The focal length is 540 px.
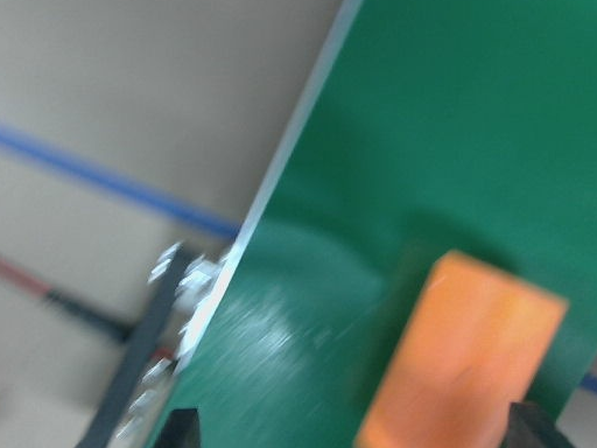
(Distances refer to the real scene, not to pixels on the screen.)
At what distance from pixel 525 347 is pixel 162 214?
180 millimetres

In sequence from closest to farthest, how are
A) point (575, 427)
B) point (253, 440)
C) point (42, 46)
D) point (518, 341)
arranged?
point (518, 341) < point (253, 440) < point (42, 46) < point (575, 427)

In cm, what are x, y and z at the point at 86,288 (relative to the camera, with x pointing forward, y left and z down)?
(28.0, 10.9, 3.3)

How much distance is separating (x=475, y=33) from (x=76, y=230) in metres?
0.208

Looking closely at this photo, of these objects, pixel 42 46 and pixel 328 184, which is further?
pixel 42 46

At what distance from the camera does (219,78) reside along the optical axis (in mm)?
271

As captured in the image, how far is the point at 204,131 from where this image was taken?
0.897 feet

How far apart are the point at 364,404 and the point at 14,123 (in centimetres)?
21.3

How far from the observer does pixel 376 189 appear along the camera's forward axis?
8.22 inches

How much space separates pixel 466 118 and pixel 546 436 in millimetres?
123

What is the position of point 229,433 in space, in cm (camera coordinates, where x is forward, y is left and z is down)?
(21.7, 2.8, 8.4)

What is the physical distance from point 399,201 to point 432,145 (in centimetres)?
2.5

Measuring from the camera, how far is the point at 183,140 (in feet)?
0.897

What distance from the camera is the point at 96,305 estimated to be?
28.1 centimetres

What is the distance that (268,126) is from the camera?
275 mm

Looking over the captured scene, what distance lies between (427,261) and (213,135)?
0.416 ft

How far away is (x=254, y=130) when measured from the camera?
275mm

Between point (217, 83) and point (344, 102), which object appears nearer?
point (344, 102)

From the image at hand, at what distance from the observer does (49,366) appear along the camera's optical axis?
0.931ft

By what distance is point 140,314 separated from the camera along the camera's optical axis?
0.927 ft

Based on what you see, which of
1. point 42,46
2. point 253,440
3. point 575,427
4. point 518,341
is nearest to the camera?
point 518,341

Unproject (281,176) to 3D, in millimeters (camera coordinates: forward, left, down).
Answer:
(206, 6, -18)

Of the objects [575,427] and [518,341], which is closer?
[518,341]
